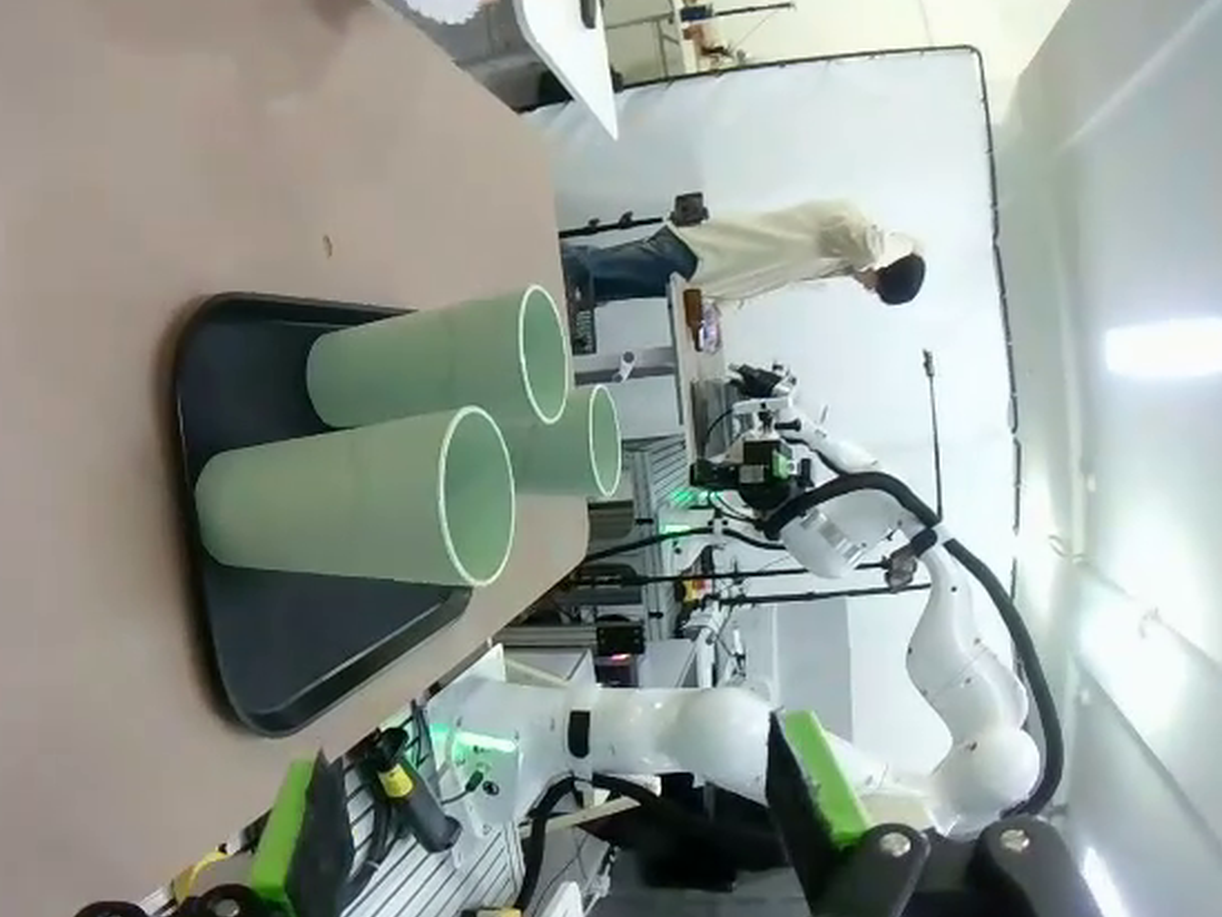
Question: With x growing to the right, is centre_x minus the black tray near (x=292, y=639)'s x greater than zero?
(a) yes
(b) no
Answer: (a)

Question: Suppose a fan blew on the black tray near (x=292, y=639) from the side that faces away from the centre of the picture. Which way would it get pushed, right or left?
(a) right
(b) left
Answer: (a)

